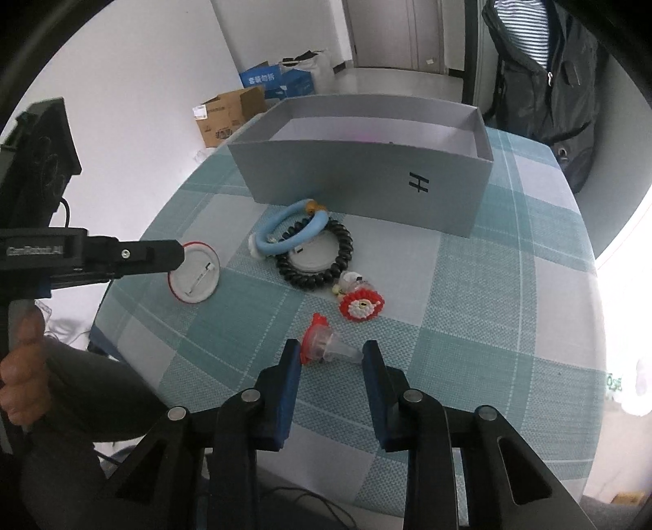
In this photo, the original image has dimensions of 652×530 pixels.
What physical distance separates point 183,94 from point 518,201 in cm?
117.3

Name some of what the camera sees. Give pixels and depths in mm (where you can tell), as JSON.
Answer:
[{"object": "red-and-white beaded charm", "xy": [362, 307], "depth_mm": 128}, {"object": "dark jacket", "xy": [546, 78]}, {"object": "checked tablecloth", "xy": [469, 310], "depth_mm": 128}, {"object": "grey box", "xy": [367, 179], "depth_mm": 146}, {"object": "white disc", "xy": [308, 259], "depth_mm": 163}, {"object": "light blue ring", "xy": [286, 244]}]

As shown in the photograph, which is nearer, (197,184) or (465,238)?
(465,238)

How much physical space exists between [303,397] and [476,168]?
0.499ft

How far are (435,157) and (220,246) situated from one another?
0.548 feet

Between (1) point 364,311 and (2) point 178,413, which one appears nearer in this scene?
(2) point 178,413

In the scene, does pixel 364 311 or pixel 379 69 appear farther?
pixel 379 69

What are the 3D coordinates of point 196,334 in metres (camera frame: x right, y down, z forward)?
(-0.092, 0.035, 0.149)

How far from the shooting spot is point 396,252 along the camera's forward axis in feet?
0.513

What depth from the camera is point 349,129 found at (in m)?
0.208

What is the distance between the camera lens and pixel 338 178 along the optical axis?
15.3 centimetres

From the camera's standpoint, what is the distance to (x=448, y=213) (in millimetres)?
143

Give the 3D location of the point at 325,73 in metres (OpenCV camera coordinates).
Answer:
(-0.044, -1.196, 1.068)

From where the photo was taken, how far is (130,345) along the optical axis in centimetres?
15.3

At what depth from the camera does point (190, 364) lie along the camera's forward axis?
5.44 inches

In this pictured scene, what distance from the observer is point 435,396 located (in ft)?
0.357

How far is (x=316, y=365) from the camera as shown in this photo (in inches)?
5.04
